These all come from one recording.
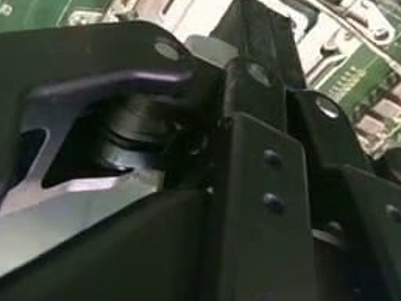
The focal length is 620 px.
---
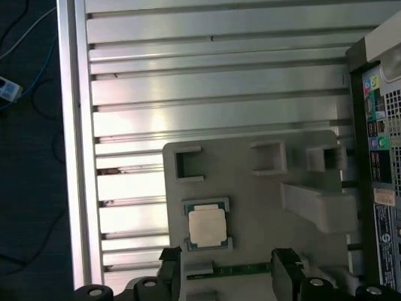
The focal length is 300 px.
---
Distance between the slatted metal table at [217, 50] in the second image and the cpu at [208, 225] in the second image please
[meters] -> roughly 0.215 metres
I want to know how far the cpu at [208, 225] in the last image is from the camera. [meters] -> Somewhere near 0.345 metres.
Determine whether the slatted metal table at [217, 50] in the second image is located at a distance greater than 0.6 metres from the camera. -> No
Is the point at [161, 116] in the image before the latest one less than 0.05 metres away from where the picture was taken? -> No
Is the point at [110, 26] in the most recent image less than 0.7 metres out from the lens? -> Yes
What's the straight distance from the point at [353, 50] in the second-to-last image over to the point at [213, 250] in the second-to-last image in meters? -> Estimated: 0.165 metres.
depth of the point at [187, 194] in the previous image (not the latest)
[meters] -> The point at [187, 194] in the previous image (not the latest) sits about 0.089 metres away.
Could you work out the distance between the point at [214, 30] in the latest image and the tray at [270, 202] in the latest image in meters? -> Just about 0.225 metres.
